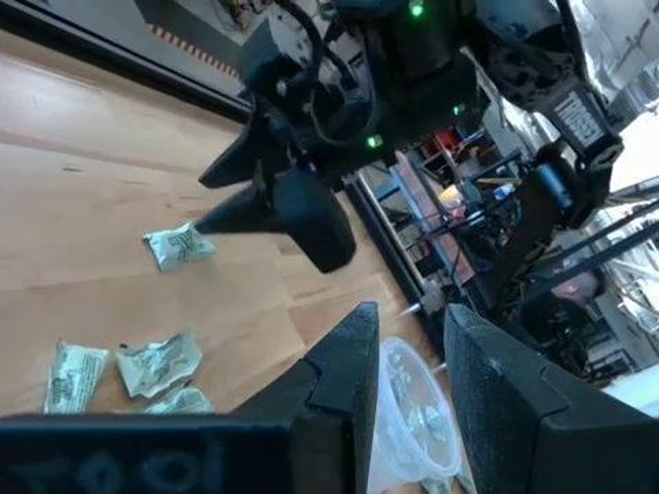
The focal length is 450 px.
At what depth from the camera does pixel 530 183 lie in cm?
51.6

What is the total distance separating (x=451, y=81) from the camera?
0.894ft

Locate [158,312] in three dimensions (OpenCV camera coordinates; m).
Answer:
(-0.106, 0.041, 0.289)

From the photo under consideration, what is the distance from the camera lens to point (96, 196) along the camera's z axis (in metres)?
0.300

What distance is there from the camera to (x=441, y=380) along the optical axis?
2.186 feet

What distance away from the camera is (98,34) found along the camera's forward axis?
37.4cm

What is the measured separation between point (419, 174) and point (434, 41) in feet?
5.572

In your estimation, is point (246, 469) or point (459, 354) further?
point (459, 354)

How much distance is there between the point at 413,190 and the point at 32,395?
1.726 m

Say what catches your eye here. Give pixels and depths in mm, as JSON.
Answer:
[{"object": "cup", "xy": [413, 404], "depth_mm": 360}]

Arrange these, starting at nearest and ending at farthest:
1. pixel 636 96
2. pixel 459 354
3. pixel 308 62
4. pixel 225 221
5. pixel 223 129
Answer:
pixel 459 354
pixel 308 62
pixel 225 221
pixel 223 129
pixel 636 96

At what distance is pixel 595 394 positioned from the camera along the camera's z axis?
6.0 centimetres

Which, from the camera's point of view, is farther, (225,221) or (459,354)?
(225,221)

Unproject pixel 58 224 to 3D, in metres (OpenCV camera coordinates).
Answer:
(-0.151, -0.013, 0.265)

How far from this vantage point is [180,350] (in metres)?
0.281

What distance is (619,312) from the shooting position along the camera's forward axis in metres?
3.947

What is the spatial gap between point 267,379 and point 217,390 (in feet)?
0.172

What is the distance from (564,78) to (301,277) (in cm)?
30.4
